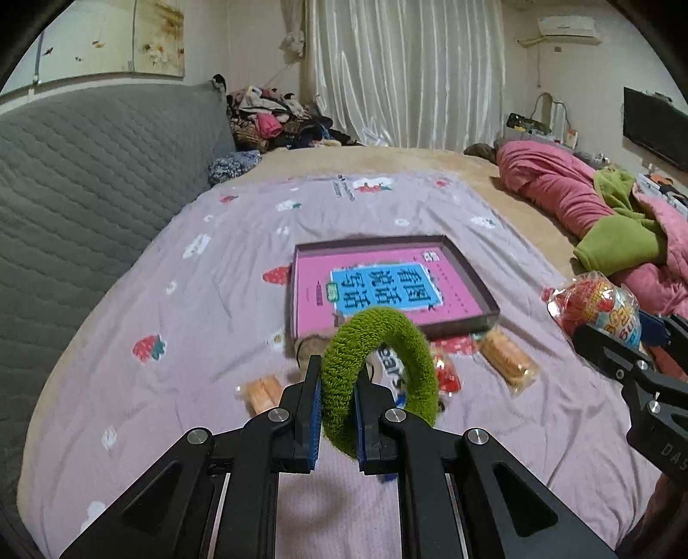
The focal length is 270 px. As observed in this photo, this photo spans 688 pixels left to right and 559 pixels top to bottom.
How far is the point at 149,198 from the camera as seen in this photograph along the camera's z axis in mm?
649

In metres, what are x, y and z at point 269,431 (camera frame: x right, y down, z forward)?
(-0.020, 0.039, 0.066)

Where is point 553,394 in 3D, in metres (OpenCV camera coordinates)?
(0.277, 0.129, 0.243)

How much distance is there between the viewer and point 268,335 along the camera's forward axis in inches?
14.08

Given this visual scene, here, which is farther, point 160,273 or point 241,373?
point 160,273

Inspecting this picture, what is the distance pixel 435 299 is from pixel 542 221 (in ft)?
2.031

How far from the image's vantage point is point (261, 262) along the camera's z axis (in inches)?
19.43

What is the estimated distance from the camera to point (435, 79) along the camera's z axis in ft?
6.151

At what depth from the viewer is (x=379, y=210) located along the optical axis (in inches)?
24.36

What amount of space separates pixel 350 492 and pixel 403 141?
276.9cm

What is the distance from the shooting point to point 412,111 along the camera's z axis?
6.863 ft

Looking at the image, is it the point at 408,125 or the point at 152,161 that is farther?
the point at 408,125

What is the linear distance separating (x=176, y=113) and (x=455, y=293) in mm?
1233

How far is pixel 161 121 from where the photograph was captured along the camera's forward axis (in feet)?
2.228

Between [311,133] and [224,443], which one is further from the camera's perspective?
[311,133]

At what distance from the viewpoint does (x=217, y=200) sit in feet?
2.491

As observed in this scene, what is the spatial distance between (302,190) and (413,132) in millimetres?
2129

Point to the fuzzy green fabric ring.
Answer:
(382,379)
